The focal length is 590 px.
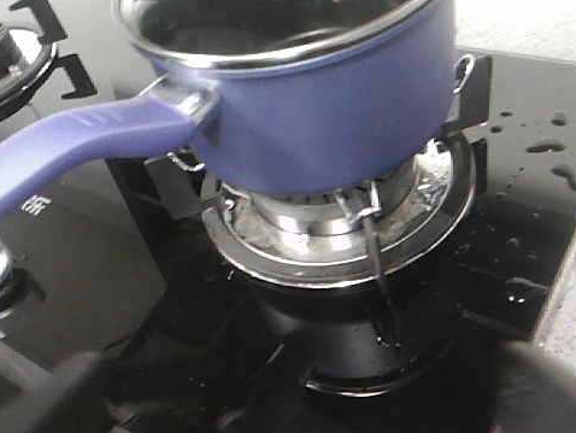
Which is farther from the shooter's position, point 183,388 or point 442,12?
point 183,388

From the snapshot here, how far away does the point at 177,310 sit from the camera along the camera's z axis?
0.35m

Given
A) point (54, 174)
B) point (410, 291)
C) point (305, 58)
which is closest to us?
point (54, 174)

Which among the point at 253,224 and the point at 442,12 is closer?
the point at 442,12

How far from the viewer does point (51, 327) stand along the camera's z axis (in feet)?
1.18

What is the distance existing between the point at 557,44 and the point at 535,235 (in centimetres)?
20.6

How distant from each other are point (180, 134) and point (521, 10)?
0.40m

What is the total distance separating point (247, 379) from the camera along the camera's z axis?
0.31m

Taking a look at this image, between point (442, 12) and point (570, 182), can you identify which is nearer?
point (442, 12)

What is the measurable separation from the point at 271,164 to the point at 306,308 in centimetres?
10.3

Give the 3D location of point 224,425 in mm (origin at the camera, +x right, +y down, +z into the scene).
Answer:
(-31, 103, 294)

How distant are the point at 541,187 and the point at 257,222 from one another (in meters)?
0.17

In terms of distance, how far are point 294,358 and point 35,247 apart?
21.0 centimetres

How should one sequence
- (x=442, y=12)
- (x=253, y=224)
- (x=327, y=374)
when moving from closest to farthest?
1. (x=442, y=12)
2. (x=327, y=374)
3. (x=253, y=224)

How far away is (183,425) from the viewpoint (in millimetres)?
298

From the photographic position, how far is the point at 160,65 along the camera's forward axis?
256mm

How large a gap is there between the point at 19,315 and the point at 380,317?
0.729ft

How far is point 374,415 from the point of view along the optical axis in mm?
283

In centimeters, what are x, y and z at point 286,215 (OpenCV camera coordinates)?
(-0.1, -0.1, 33.6)

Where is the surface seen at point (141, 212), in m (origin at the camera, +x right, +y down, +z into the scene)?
(-0.103, -0.002, 0.421)

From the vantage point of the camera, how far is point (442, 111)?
28.8cm

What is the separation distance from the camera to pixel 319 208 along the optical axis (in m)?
0.32

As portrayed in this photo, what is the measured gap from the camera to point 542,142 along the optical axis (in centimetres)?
38.7
